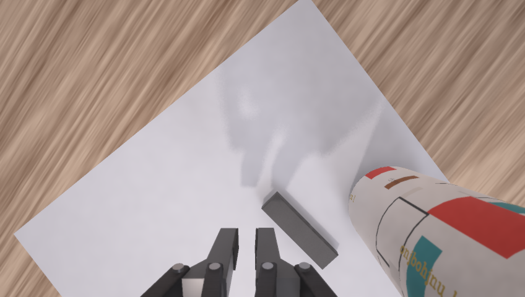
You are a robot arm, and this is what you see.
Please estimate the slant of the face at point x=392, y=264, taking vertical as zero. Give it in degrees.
Around 0°
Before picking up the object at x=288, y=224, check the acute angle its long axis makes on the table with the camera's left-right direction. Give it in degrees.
Around 45°
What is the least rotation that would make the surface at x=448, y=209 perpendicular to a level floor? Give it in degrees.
Around 0°
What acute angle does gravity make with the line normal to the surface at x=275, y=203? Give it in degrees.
Around 0°
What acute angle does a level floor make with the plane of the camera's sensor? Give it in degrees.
Around 6°
